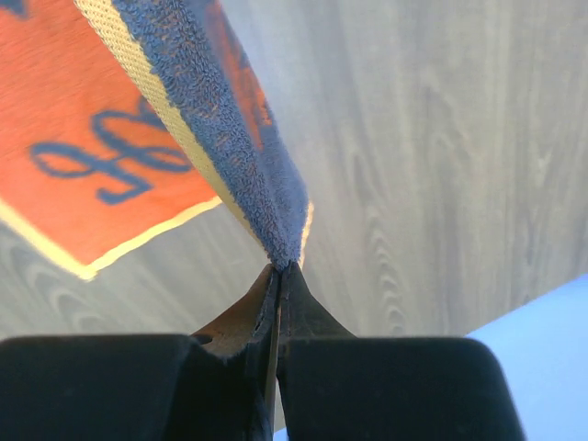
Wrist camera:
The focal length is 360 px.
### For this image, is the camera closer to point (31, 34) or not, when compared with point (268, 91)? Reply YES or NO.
YES

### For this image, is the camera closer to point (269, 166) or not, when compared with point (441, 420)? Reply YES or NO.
NO

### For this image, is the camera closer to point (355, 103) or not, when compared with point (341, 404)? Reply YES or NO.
NO

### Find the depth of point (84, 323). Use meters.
0.243

